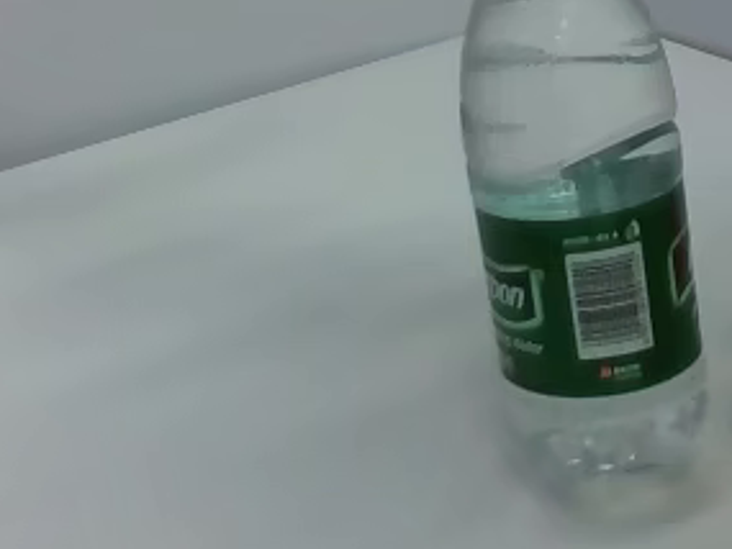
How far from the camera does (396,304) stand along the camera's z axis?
0.632 metres

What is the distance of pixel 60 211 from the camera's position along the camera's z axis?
809 millimetres

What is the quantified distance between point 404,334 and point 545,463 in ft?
0.388

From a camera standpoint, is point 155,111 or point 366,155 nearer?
point 366,155

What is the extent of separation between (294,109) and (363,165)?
12.2cm

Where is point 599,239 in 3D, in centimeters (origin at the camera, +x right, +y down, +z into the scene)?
(6.5, -1.0, 43.0)

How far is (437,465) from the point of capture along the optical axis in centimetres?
51.1

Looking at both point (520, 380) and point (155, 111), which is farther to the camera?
point (155, 111)

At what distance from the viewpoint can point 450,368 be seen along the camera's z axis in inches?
22.51

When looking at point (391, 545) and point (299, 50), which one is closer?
point (391, 545)

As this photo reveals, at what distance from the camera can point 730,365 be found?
0.535m

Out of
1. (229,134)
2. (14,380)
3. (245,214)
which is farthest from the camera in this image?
(229,134)

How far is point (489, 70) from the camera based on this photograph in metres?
0.427

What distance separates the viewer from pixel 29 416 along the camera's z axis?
0.600 meters

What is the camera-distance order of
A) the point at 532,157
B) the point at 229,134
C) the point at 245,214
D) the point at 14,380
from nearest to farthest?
the point at 532,157 → the point at 14,380 → the point at 245,214 → the point at 229,134

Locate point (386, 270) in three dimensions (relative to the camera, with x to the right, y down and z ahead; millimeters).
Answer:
(9, -2, 663)

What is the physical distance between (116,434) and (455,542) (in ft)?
0.518

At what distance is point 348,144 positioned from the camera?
824mm

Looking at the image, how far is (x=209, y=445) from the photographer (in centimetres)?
55.3

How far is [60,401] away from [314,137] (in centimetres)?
28.1

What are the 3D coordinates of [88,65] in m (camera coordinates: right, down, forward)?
(-0.159, -0.121, 0.900)

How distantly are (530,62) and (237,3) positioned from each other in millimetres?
522

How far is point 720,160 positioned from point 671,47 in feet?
0.590
